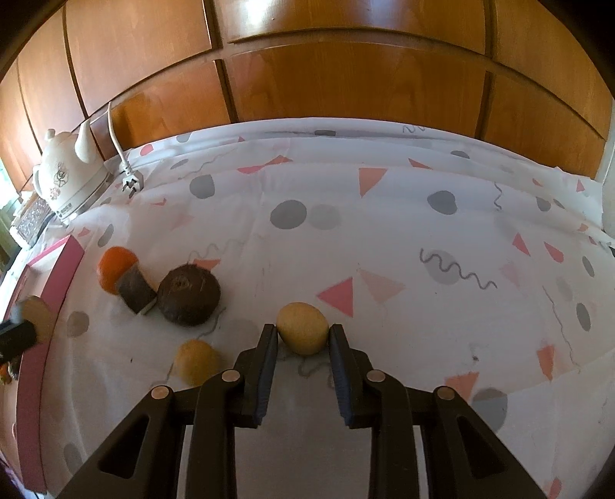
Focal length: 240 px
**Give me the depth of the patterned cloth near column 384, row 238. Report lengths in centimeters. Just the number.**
16.7

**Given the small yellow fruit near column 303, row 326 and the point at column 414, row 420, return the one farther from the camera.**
small yellow fruit near column 303, row 326

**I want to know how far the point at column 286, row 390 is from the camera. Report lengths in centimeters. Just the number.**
10.9

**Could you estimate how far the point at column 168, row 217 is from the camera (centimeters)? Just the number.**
20.5

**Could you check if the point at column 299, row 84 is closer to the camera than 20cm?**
no

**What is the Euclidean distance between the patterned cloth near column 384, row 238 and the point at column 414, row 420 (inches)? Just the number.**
5.1

